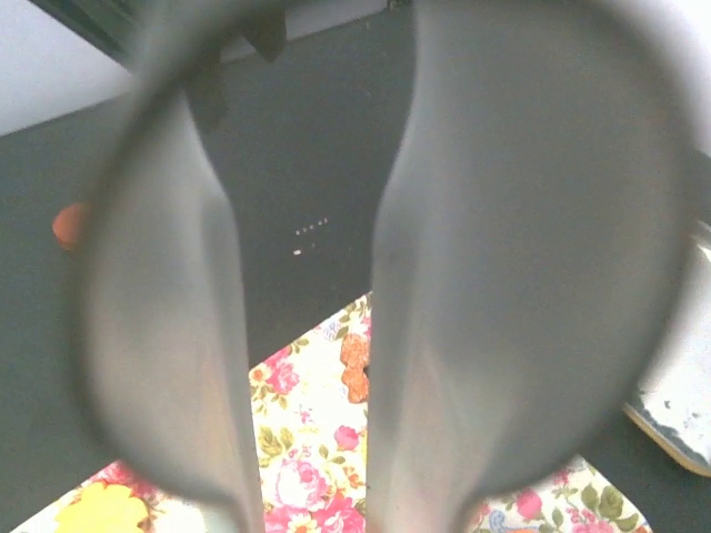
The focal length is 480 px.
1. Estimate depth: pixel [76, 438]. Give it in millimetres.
270
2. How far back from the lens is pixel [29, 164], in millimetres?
408
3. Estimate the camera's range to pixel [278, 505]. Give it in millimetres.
258
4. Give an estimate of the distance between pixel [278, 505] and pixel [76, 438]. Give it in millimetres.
127
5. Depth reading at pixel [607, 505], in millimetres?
272
